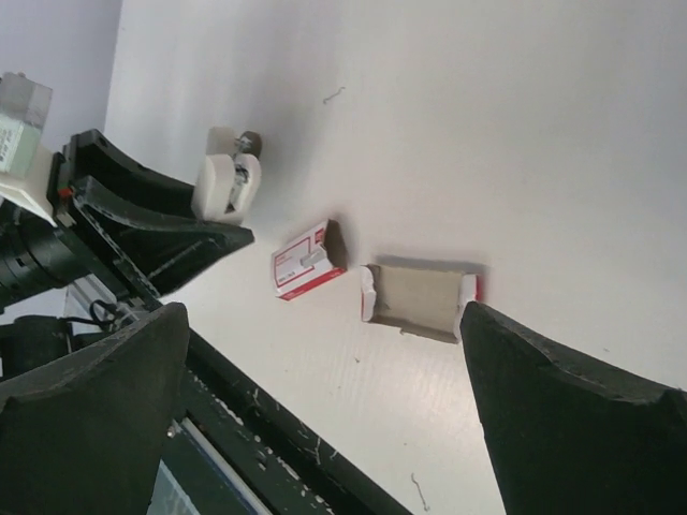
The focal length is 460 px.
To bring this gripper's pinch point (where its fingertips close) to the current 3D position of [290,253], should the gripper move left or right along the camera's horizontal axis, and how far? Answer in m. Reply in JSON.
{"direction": "left", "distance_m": 0.034}

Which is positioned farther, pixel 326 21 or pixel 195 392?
pixel 195 392

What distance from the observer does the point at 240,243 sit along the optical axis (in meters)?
0.34

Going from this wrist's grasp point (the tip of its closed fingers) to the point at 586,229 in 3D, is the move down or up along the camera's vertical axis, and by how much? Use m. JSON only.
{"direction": "up", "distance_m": 0.031}

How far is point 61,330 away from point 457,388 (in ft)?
1.44

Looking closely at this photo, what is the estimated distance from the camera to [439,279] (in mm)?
271

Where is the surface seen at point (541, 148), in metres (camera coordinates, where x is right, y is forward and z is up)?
(0.100, 0.234, 0.055)

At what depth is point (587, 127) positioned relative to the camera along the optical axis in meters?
0.22

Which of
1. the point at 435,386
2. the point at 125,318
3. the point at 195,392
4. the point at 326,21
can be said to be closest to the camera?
the point at 435,386

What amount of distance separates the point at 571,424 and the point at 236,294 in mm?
364

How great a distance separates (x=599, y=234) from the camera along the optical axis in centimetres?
21.5

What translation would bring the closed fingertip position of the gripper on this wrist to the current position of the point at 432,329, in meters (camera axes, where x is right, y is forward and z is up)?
(0.058, 0.123, -0.025)

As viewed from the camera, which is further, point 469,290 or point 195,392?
point 195,392

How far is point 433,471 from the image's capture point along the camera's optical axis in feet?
0.89

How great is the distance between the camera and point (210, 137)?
38.7cm

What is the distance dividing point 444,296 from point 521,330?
15.3 centimetres

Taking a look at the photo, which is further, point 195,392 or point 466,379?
point 195,392

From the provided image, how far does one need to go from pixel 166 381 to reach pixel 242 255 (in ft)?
0.98

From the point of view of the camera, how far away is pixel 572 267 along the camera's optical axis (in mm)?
222

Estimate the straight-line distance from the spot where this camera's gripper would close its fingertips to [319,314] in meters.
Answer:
0.20

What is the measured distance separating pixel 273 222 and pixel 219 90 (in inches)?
6.60

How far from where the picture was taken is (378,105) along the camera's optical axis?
31.2cm

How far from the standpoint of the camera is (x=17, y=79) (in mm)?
239

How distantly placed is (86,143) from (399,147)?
7.97 inches

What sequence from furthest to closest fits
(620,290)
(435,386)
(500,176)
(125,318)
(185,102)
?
(125,318) → (185,102) → (435,386) → (500,176) → (620,290)

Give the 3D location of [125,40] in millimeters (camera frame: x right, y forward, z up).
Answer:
(-313, 647, 311)

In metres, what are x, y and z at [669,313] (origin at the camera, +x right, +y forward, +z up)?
(0.136, 0.195, -0.024)
